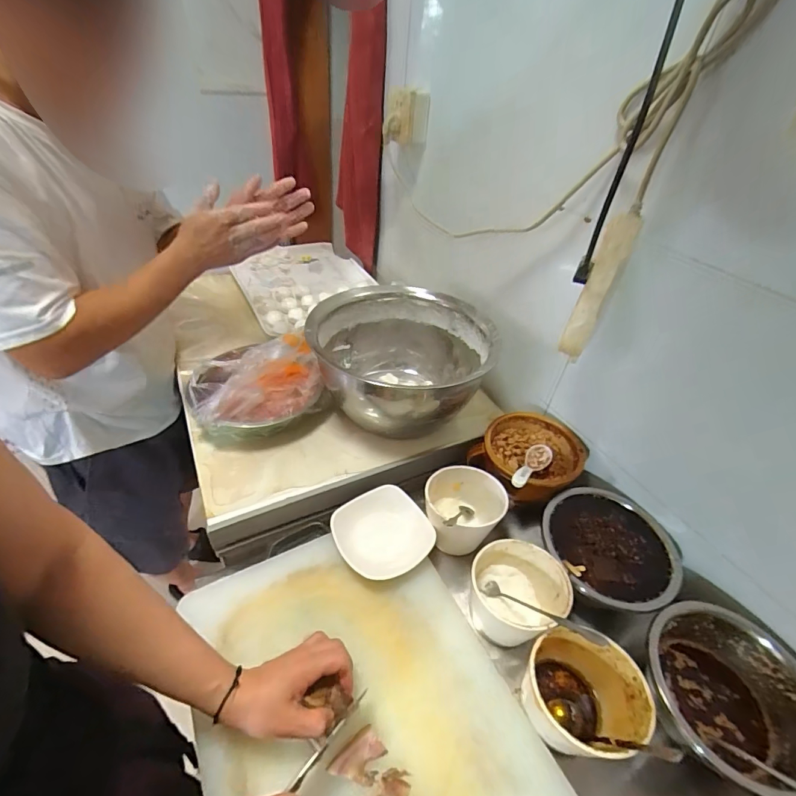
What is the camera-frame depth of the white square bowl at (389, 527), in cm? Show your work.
Opposite edges: (342, 559), (421, 509)
Physical span across the line of sight ≈ 13.2 cm
Span in the image = √((421 - 342)² + (559 - 509)²) = 93 px
Focal length ≈ 410 px
Distance = focal length · physical span / span in the image = 410 · 13.2 / 93 = 58.2 cm
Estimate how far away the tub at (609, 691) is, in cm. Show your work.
Opposite edges: (519, 699), (653, 699)
Physical span across the line of sight ≈ 14.6 cm
Span in the image = 653 - 519 = 134 px
Distance = focal length · physical span / span in the image = 410 · 14.6 / 134 = 44.7 cm
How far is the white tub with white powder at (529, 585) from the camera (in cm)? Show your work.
Opposite edges: (511, 538), (511, 647)
Physical span across the line of sight ≈ 14.0 cm
Span in the image = 647 - 538 = 109 px
Distance = focal length · physical span / span in the image = 410 · 14.0 / 109 = 52.7 cm
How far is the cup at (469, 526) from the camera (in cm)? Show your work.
Opposite edges: (461, 465), (461, 556)
Physical span across the line of sight ≈ 13.7 cm
Span in the image = 556 - 465 = 91 px
Distance = focal length · physical span / span in the image = 410 · 13.7 / 91 = 61.7 cm
